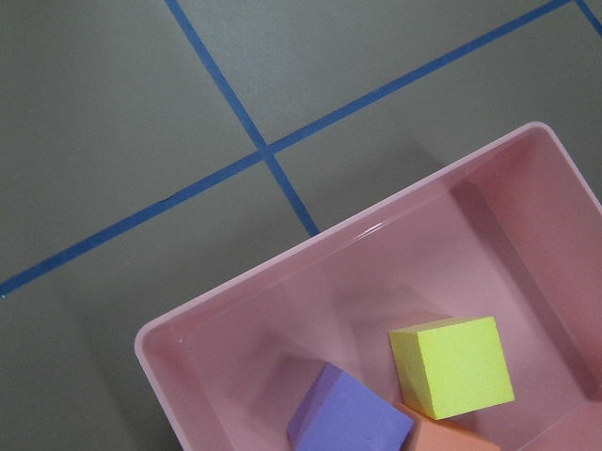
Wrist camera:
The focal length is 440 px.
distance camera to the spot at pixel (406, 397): 35.3 centimeters
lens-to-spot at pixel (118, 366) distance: 34.6 centimeters
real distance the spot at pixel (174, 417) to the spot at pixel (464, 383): 20.0 centimeters
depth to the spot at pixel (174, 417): 25.1 centimeters
